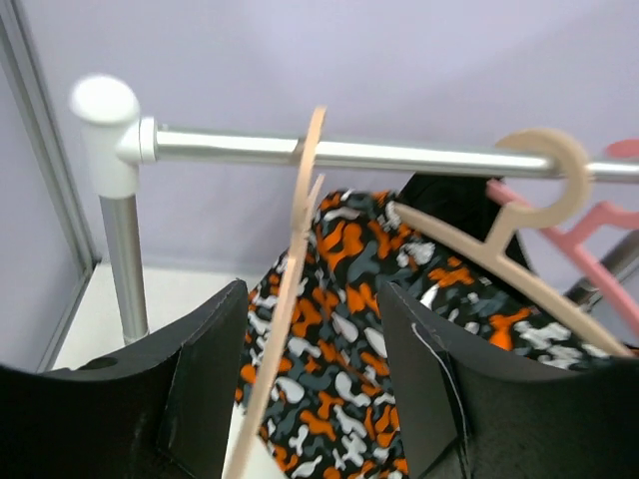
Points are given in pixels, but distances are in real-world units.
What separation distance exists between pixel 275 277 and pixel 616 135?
0.630 m

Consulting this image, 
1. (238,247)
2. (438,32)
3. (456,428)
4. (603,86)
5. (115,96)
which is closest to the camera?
(456,428)

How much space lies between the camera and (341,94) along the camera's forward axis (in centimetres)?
57.2

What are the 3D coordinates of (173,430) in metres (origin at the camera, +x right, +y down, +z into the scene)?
(-0.028, 0.036, 0.074)

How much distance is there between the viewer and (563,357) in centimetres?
32.5

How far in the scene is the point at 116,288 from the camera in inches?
11.46

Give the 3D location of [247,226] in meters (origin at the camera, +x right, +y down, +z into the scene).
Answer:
(-0.143, -0.033, 0.755)

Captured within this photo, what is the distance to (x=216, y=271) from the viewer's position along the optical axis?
81.8 centimetres

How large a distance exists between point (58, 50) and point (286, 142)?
0.455 meters

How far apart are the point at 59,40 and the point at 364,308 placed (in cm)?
51.2

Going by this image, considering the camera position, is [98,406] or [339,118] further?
[339,118]

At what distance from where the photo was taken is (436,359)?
82 mm

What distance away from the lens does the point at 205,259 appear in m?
0.816

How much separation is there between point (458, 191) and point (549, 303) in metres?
0.201

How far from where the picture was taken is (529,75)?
1.878 feet

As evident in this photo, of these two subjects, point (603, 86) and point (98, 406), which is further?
point (603, 86)

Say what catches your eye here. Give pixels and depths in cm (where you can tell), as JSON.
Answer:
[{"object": "empty beige hanger", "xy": [289, 289]}, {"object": "patterned shorts", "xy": [349, 329], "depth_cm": 50.5}]

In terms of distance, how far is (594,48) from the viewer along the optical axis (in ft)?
1.807
